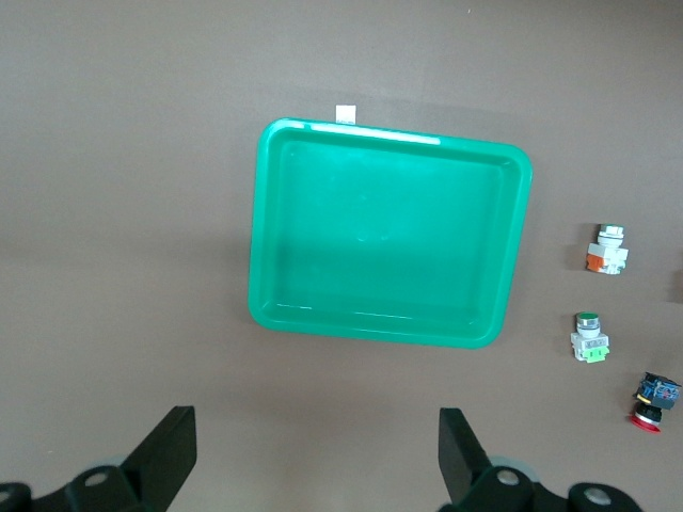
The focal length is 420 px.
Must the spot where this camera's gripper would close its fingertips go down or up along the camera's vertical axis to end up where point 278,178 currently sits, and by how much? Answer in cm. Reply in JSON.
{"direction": "up", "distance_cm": 16.4}

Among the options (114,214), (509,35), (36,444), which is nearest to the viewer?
(509,35)

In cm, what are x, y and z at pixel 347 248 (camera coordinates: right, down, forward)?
(0.3, -1.7, 54.2)

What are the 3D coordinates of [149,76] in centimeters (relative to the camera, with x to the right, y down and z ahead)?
(-23.3, -22.1, 49.1)

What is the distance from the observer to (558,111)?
512 mm

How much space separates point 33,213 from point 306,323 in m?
0.376

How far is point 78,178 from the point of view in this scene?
51.5 centimetres

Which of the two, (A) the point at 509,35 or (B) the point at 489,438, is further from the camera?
(B) the point at 489,438

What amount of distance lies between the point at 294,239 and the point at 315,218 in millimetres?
39

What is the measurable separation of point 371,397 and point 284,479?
0.617ft

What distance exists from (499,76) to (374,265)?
11.01 inches

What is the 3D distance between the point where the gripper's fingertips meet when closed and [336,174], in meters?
0.396

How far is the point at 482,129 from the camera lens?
1.687 feet

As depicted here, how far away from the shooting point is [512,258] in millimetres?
520

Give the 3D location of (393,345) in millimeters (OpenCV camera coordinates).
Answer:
(67, 117, 574)

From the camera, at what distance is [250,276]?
20.46 inches

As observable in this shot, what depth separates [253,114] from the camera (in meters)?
0.504

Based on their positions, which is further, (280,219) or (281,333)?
(281,333)

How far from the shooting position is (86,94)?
0.494 m

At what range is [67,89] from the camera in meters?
0.492

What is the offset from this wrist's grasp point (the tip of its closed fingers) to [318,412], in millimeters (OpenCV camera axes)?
(-28, 156, 430)

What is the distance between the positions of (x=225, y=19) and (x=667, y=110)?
0.553 m

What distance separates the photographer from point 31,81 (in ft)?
1.607

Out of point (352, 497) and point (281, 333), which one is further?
point (352, 497)

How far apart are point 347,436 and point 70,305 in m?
0.424

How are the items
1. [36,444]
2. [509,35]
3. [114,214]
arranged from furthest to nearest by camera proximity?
1. [36,444]
2. [114,214]
3. [509,35]

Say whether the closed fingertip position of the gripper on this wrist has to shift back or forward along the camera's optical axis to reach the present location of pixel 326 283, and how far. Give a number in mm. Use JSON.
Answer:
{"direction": "forward", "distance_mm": 388}
